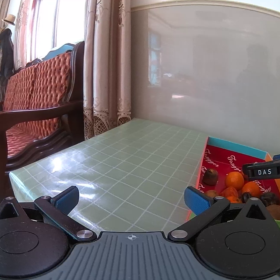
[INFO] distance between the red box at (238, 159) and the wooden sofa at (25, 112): 701 millimetres.
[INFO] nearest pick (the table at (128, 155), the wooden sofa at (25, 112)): The table.
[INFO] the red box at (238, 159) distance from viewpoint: 339 millimetres.
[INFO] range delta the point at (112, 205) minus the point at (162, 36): -342 millimetres.
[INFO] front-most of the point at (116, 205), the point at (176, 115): The point at (116, 205).
